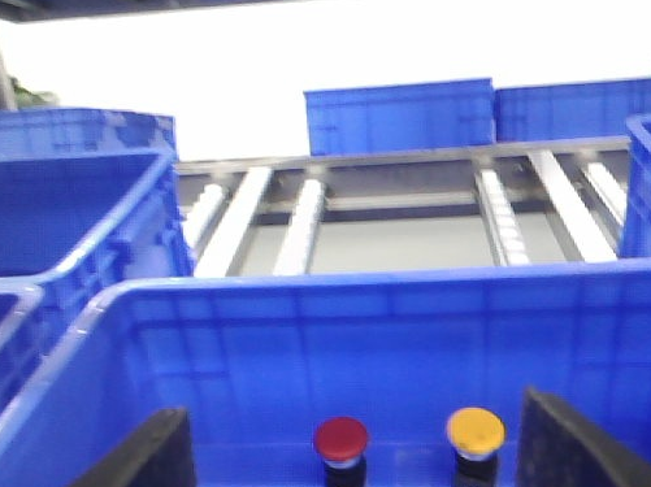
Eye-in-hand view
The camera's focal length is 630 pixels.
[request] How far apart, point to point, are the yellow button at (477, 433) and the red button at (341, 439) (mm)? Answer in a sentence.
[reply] The straight-line distance between the yellow button at (477, 433) and the red button at (341, 439) is 91 mm.
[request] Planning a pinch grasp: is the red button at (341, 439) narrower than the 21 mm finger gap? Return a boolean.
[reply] false
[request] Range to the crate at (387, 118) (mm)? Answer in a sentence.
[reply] Seen from the camera, the crate at (387, 118) lies at a depth of 1314 mm.
